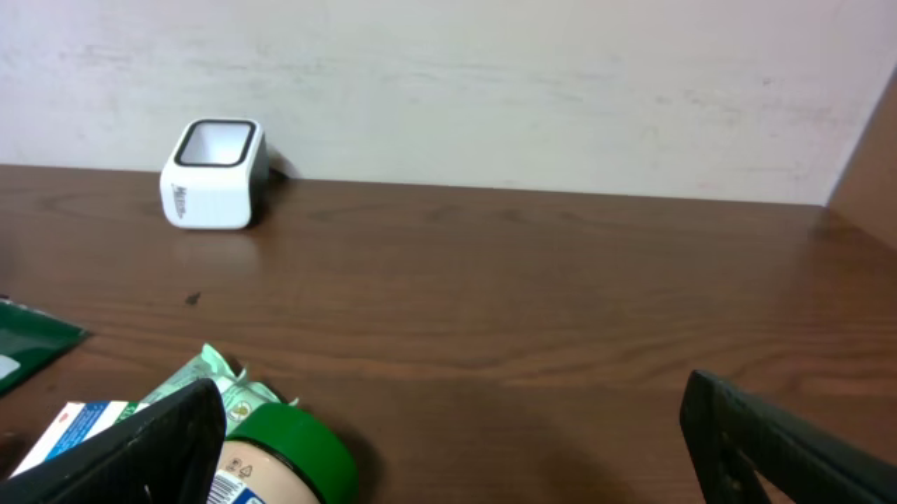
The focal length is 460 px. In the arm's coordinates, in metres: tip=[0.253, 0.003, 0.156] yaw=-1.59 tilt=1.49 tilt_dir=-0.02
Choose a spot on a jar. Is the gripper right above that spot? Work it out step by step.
Jar: at (285, 461)
Spot straight below the gripper: below the picture
Error right in the picture ≈ -0.065 m
Error up in the picture ≈ 0.060 m
Picture right, in the arm's axes = (cos(yaw), sin(yaw)) = (cos(-1.59), sin(-1.59)) = (-0.019, -1.000)
Picture up, in the arm's axes = (-sin(yaw), cos(yaw)) = (1.000, -0.019)
Move = error right * picture right + error up * picture up = -0.065 * (-0.019, -1.000) + 0.060 * (1.000, -0.019) = (0.061, 0.064) m
New position = tip + move = (0.253, 0.003) + (0.061, 0.064) = (0.314, 0.067) m
Length of the move = sqrt(0.061^2 + 0.064^2) = 0.088 m
Lined up (within 0.02 m)? 0.088 >= 0.02, so no
